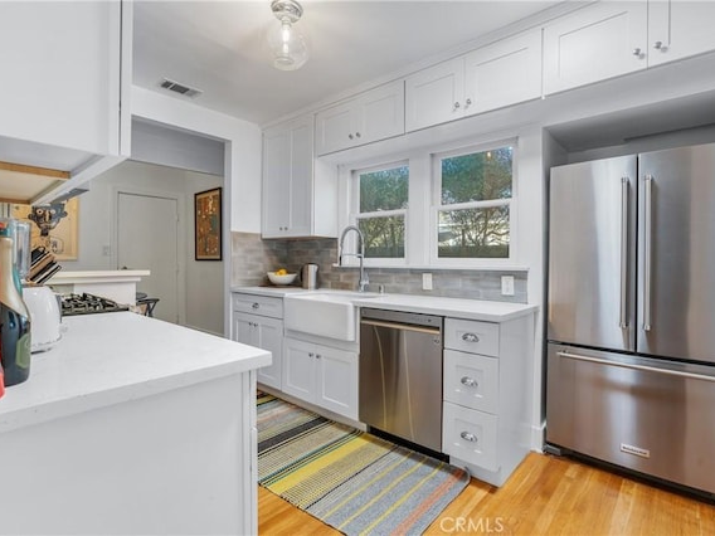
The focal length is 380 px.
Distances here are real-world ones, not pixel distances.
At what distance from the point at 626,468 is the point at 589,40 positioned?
2.21 meters

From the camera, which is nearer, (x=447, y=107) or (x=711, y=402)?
(x=711, y=402)

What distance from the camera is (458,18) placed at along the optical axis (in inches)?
81.7

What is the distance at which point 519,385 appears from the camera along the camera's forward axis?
2.11 meters

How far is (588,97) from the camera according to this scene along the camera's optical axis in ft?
6.56

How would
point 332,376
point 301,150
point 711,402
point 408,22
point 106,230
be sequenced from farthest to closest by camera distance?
point 106,230
point 301,150
point 332,376
point 408,22
point 711,402

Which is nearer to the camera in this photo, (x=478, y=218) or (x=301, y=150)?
(x=478, y=218)

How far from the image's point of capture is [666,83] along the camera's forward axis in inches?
70.7

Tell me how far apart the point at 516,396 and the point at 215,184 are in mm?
4863

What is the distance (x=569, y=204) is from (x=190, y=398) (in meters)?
2.13

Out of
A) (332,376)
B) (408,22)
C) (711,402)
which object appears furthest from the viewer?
(332,376)

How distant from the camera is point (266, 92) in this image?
10.1 feet

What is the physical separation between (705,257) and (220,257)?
4.99 m

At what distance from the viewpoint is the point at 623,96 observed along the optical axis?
193 cm

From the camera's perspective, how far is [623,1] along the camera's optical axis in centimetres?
176

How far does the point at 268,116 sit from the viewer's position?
11.7 feet

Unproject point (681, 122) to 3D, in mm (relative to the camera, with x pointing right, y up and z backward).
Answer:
(1856, 831, -2131)

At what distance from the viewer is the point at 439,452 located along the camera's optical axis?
82.7 inches

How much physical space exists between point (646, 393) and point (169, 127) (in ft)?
12.6

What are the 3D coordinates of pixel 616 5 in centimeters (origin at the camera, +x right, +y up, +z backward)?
(123, 125, -179)

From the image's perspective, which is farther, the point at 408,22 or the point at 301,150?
the point at 301,150

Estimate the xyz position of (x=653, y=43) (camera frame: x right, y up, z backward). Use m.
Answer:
(1.34, 1.01, -1.69)

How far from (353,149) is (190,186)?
3.96 m
